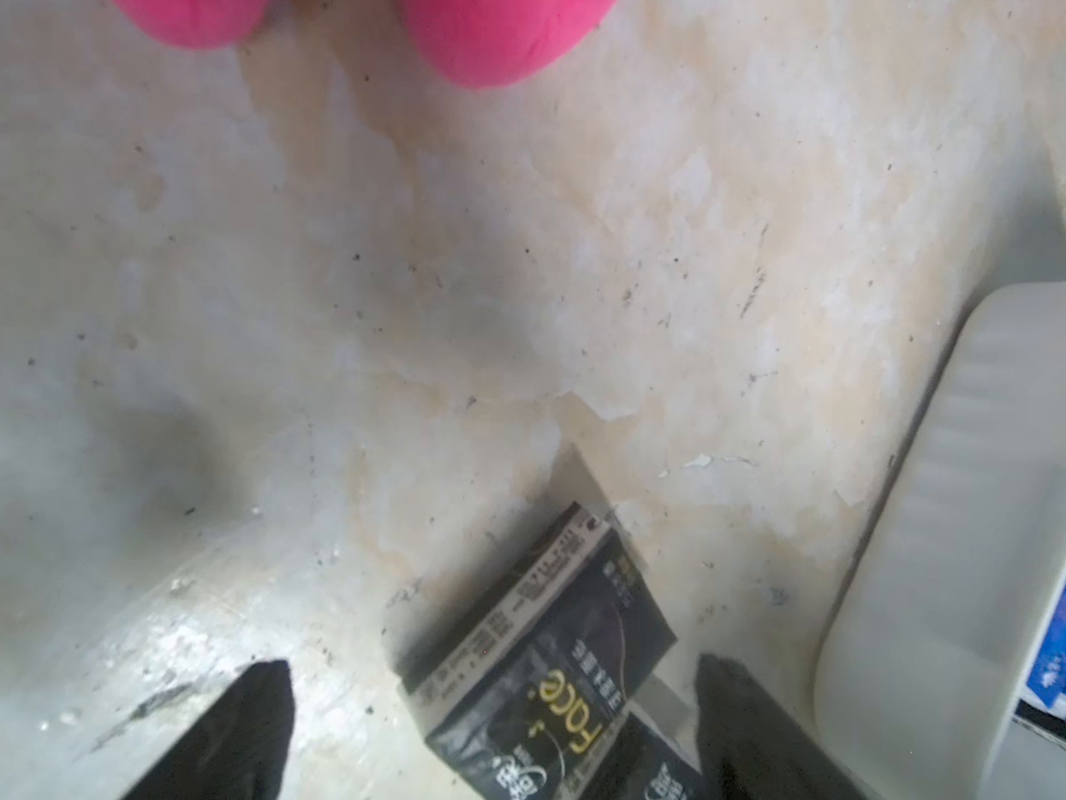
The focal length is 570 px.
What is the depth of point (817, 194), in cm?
19.8
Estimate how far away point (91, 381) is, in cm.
10.0
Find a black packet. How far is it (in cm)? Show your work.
Position in the image: (522, 690)
Endpoints: (482, 600), (611, 722)
Apparent size = sqrt((611 - 482)^2 + (722 - 600)^2) = 178 px
Real size ≈ 4.4 cm
Distance from the camera = focal length * real size / apparent size = 570 * 4.4 / 178 = 14.1 cm
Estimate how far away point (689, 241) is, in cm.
17.0
